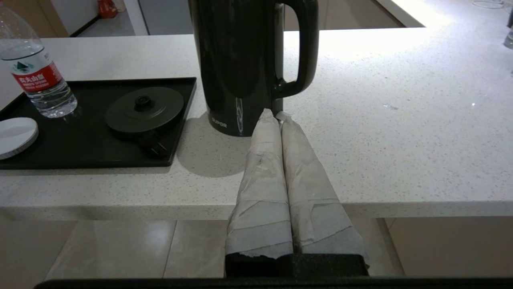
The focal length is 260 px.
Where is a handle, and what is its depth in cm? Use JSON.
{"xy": [309, 52], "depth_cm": 31.3}
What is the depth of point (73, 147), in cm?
42.3
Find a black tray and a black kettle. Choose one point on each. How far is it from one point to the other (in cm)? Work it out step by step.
Black tray: pixel (75, 145), depth ≈ 42.7 cm
Black kettle: pixel (237, 25), depth ≈ 31.2 cm
Gap in the image plane ≈ 31.4 cm
Depth gap = 42.7 − 31.2 = 11.5 cm
Straight-line distance = √(gap in the image plane² + depth gap²) = √(31.4² + 11.5²) = 33.4 cm
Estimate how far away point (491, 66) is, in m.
0.555
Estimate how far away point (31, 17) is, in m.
2.280
